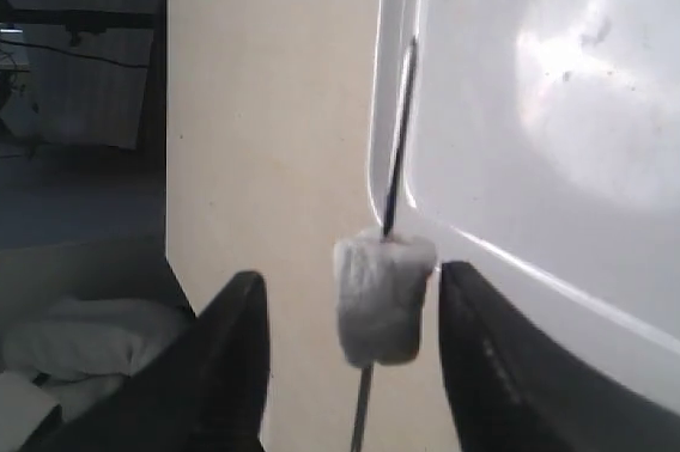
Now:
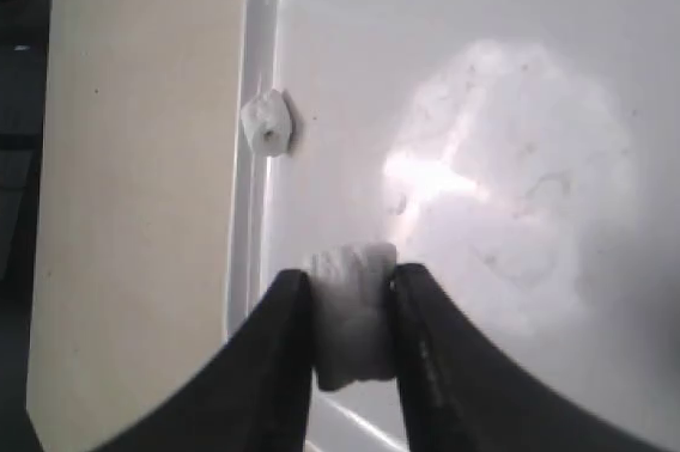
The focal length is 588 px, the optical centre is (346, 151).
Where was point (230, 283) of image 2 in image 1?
[374, 133]
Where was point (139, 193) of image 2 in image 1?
[269, 52]
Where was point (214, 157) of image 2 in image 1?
[353, 5]
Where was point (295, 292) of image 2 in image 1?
on the gripper
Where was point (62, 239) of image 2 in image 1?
[193, 104]
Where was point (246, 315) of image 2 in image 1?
[389, 164]
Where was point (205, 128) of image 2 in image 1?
out of view
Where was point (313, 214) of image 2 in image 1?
[473, 54]
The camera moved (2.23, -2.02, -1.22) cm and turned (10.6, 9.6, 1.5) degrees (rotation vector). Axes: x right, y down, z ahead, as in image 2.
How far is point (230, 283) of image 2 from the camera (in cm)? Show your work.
Match in image 1: (374, 133)
Lens distortion: small
Corrected for the turn = (374, 133) rotated by (-10.6, -9.6, -1.5) degrees = (276, 244)
Parallax in x = 276 - 230 = 46 px
Pixels from centre = 276 - 346 = -70 px
Depth = (focal length * move right - pixels from centre * move ahead) / parallax = (588 * 2.23 - (-70) * (-1.22)) / 46 = (1311.24 - 85.4) / 46 = 1225.84 / 46 = 26.6 cm
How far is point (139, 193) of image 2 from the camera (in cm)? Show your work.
Match in image 1: (269, 52)
Lens distortion: small
Corrected for the turn = (269, 52) rotated by (-10.6, -9.6, -1.5) degrees = (166, 164)
Parallax in y = 164 - 193 = -29 px
Pixels from centre = 164 - 151 = 13 px
Depth = (focal length * move down - pixels from centre * move ahead) / parallax = (588 * (-2.02) - 13 * (-1.22)) / (-29) = (-1187.76 - (-15.86)) / (-29) = -1171.9 / (-29) = 40.4 cm
